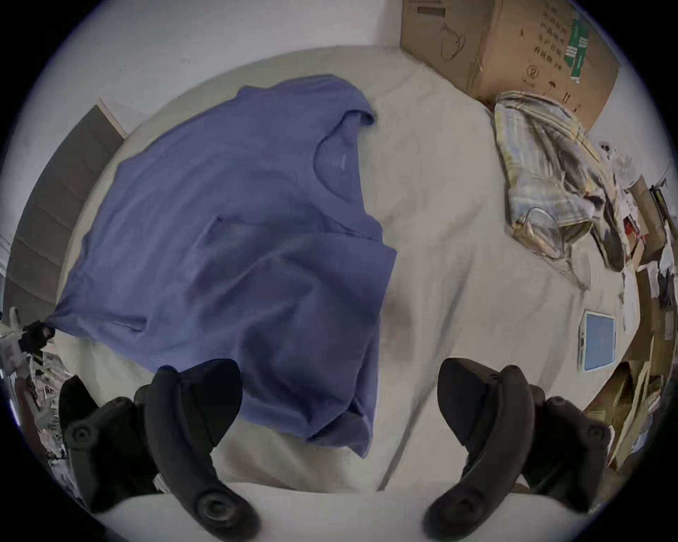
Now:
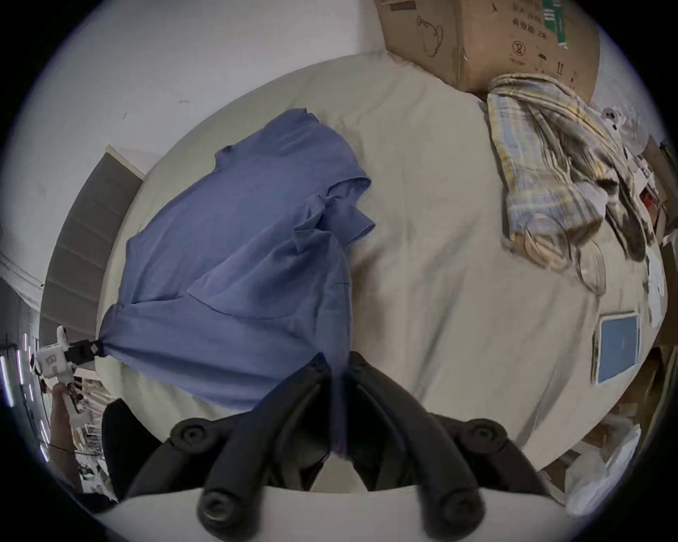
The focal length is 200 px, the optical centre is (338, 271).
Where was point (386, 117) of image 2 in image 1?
[400, 102]
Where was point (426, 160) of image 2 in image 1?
[438, 145]
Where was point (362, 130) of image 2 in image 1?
[377, 108]
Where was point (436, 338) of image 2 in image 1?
[452, 304]
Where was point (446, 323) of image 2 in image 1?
[461, 290]
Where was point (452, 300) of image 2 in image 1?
[465, 269]
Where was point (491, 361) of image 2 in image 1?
[499, 332]
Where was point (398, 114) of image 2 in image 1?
[411, 102]
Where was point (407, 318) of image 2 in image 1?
[424, 282]
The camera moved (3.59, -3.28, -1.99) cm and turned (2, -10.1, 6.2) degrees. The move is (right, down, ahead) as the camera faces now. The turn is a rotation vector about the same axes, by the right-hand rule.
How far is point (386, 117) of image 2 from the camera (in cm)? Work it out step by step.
Match in image 1: (400, 102)
Lens distortion: too large to triangulate
Depth ~ 24.4 cm
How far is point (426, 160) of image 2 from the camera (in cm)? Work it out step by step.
Match in image 1: (438, 145)
Lens distortion: too large to triangulate
Depth ~ 19.7 cm
